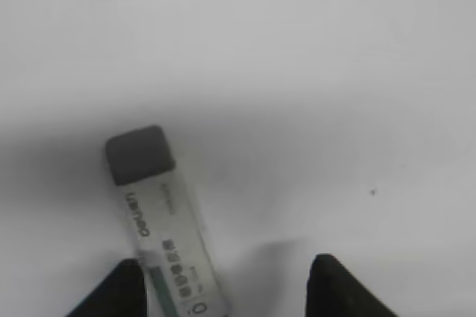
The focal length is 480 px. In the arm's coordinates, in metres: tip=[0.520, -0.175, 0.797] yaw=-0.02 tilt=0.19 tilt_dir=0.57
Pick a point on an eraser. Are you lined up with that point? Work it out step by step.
Eraser: at (170, 241)
Going straight down, the gripper lands at: (227, 290)
Gap right in the picture: about -0.014 m
Gap up in the picture: about 0.015 m
Picture right, in the arm's axes = (cos(yaw), sin(yaw)) = (cos(-0.02), sin(-0.02)) = (1.000, -0.020)
Picture up, in the arm's axes = (-sin(yaw), cos(yaw)) = (0.020, 1.000)
Move = gap right * picture right + gap up * picture up = -0.014 * (1.000, -0.020) + 0.015 * (0.020, 1.000) = (-0.014, 0.015) m
New position = tip + move = (0.520, -0.175) + (-0.014, 0.015) = (0.506, -0.160) m
Distance to move = sqrt((-0.014)^2 + 0.015^2) = 0.021 m
Lined up (within 0.02 m)? 0.021 >= 0.02, so no
